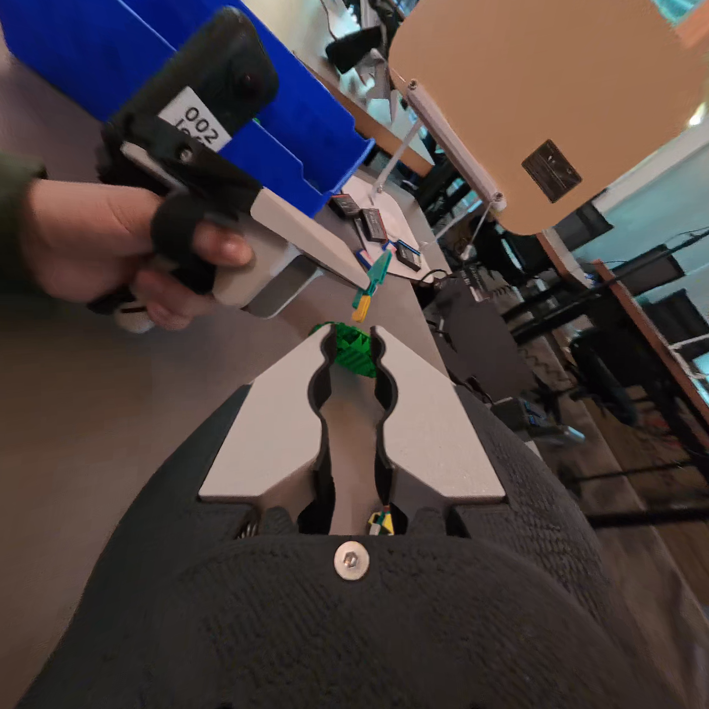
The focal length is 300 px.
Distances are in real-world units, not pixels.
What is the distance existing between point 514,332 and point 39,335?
85.17 inches

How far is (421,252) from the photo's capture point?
0.542 metres

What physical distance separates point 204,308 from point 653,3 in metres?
0.560

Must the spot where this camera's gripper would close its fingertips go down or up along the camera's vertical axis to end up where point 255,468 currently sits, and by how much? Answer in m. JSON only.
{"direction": "down", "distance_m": 0.040}

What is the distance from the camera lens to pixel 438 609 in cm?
4.5

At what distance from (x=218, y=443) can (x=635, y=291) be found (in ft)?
8.840

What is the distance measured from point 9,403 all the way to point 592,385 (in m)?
2.478

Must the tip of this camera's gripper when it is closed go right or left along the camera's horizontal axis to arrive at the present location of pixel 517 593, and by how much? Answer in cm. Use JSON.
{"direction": "right", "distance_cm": 2.6}

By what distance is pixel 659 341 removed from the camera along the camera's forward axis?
114.9 centimetres

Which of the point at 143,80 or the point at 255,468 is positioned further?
the point at 143,80

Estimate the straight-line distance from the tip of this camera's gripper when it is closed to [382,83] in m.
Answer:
0.645

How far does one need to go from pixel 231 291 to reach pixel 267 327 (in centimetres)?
13.0

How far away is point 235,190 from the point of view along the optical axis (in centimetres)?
13.6

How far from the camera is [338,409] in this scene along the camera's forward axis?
0.286 metres

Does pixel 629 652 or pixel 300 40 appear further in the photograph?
pixel 300 40

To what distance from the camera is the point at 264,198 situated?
0.136 meters

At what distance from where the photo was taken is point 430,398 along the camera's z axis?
0.090 meters

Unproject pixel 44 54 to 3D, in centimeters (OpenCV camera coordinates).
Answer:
(-24.9, -24.1, 23.9)

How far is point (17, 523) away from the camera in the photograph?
13.9 cm

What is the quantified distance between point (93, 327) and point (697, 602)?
175.73 inches

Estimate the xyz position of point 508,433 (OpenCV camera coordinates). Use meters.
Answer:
(0.041, 0.021, 0.079)

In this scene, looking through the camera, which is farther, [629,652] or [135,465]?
[135,465]

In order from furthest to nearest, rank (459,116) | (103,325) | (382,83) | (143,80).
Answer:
(382,83), (459,116), (143,80), (103,325)

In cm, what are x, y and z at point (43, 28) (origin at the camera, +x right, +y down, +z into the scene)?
(-23.5, -24.6, 22.5)

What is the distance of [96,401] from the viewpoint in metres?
0.177

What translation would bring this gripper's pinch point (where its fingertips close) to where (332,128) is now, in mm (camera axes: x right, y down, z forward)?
(-29, -287, 243)

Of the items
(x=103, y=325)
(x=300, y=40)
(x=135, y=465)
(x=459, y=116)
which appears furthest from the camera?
(x=300, y=40)
